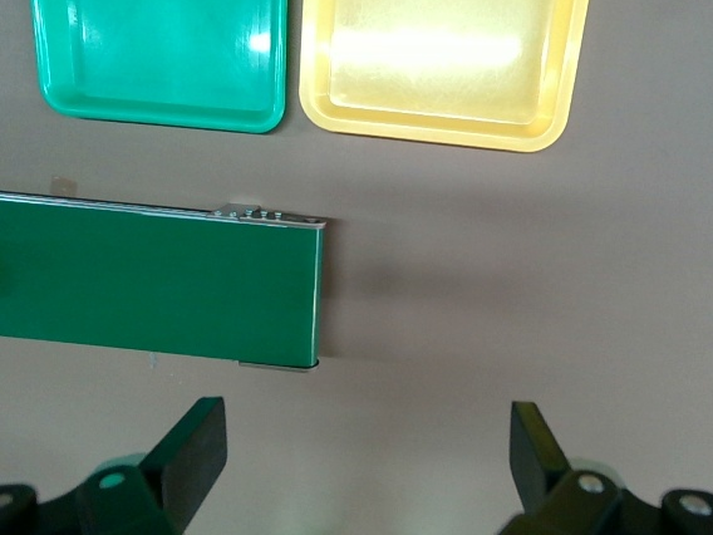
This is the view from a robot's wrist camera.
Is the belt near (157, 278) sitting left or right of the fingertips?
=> Left.
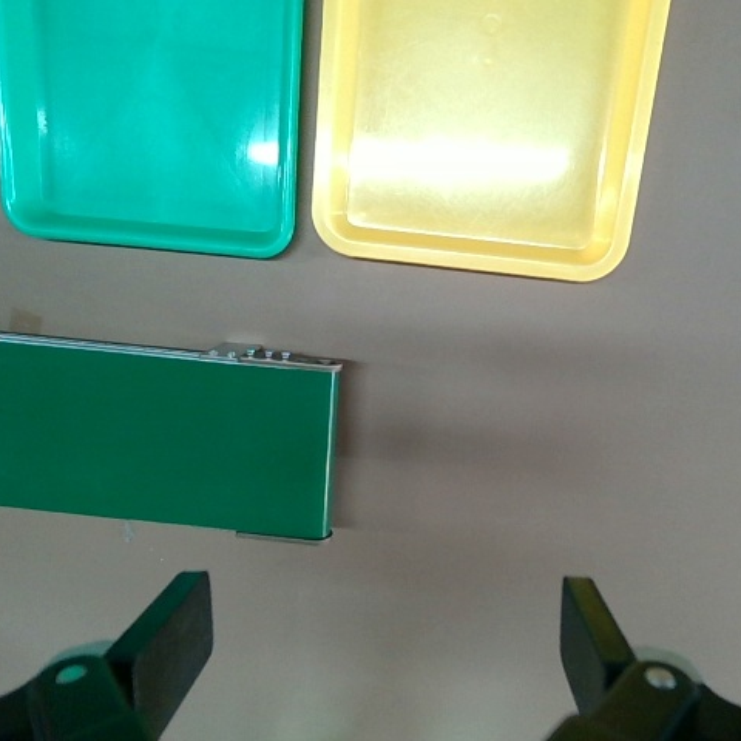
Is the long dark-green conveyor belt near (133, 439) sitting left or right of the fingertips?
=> Left.
